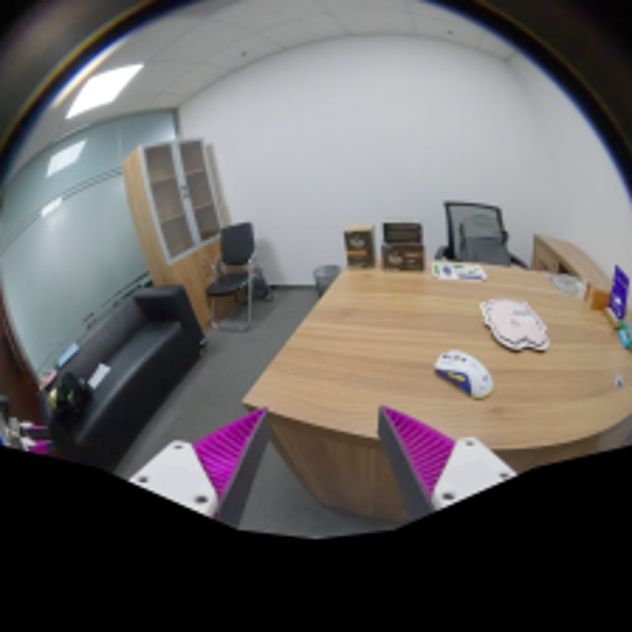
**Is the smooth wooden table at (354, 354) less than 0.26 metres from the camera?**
No

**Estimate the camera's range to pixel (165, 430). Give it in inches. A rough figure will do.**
About 48 inches

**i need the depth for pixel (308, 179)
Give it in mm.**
About 1899 millimetres

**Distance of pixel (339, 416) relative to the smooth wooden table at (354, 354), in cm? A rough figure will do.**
About 16 centimetres

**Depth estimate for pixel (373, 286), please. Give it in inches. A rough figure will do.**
About 30 inches

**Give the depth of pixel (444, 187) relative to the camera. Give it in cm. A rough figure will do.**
About 152 centimetres

